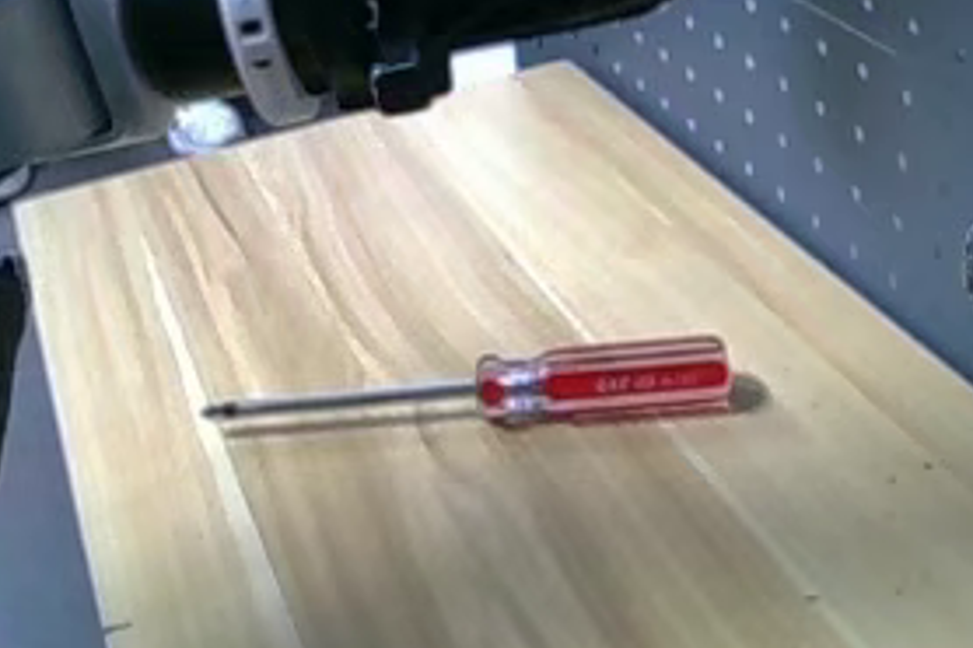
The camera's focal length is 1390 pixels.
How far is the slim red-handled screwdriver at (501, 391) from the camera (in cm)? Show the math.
Real size ≈ 18.2 cm
Edges: (208, 416), (731, 373)
Size in the image = √((731 - 208)² + (416 - 373)²) = 525 px
Depth = focal length · real size / size in the image = 1390 · 18.2 / 525 = 48.2 cm
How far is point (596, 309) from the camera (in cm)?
52.9
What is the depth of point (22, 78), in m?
0.31
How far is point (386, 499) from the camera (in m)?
0.45
